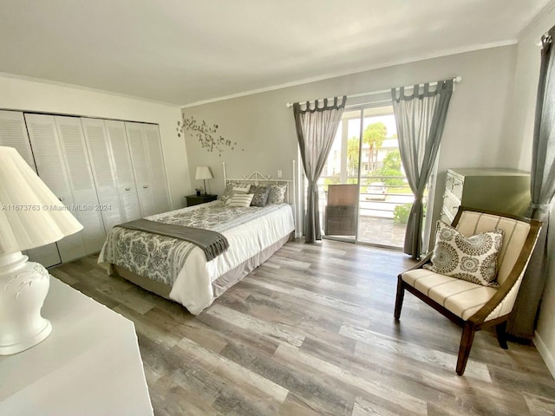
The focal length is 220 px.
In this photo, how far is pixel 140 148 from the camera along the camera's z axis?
13.0 ft

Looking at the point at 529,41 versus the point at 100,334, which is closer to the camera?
the point at 100,334

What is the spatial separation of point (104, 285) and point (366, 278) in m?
3.02

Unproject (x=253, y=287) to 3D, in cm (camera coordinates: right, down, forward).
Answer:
(-26, 88, 246)

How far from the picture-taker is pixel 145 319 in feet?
6.60

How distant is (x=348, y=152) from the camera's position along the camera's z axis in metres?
3.77

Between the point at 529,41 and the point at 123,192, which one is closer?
the point at 529,41

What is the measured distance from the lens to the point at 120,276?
2.73 meters

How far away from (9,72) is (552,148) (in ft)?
16.9

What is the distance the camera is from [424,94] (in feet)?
8.49

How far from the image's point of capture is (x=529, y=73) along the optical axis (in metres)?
2.03

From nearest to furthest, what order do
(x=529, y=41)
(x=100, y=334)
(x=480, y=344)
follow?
(x=100, y=334) → (x=480, y=344) → (x=529, y=41)

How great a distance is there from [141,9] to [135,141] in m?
2.73

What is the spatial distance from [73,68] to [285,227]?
3243 mm

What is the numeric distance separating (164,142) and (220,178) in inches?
50.6

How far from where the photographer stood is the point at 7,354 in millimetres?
729

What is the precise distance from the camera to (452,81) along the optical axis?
8.09 ft

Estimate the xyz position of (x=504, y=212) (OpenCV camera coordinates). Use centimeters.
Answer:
(189, 4, 186)

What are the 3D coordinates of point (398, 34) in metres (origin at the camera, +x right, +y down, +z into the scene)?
(1.15, -1.65, 2.11)

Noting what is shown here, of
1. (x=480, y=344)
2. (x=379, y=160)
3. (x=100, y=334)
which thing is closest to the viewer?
(x=100, y=334)

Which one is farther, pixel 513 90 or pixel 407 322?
pixel 513 90

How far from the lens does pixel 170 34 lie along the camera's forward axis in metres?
1.96

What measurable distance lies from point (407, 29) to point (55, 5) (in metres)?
2.80
